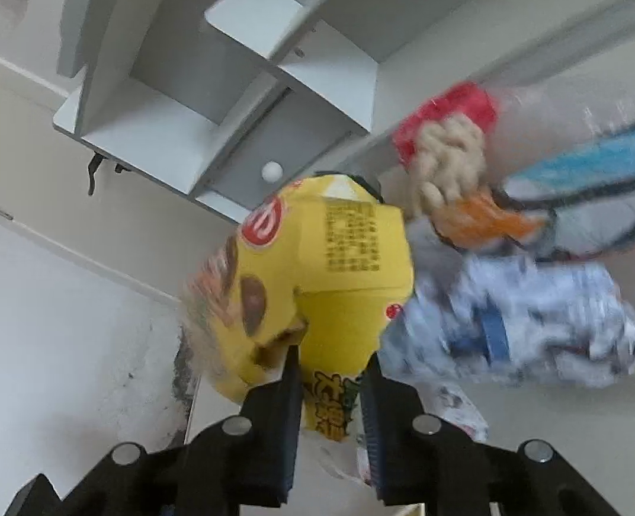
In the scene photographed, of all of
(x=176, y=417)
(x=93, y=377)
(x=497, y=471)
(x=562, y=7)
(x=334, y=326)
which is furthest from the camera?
(x=176, y=417)

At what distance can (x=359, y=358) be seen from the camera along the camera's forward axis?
0.338 feet

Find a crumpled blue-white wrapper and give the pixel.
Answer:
(525, 326)

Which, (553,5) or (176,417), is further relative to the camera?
(176,417)

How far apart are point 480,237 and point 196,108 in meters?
0.52

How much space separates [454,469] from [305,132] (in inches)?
14.14

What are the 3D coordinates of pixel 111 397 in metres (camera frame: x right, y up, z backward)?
(-0.863, -0.568, -1.259)

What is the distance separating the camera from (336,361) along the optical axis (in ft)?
0.34

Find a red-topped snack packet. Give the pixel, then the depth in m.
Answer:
(448, 142), 0.157 m

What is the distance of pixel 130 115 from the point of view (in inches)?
17.87

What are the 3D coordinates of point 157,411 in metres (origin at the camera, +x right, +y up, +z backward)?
(-0.705, -0.659, -1.375)

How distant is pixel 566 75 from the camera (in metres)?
0.17

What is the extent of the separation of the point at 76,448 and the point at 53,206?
3.081 ft

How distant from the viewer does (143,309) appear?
1.47 meters

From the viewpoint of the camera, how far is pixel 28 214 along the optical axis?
41.44 inches

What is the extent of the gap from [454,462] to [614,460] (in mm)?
94

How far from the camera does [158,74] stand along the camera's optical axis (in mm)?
462

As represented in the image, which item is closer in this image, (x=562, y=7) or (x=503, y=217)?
(x=503, y=217)

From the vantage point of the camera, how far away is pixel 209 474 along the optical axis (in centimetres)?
6.0

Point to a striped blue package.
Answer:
(608, 201)
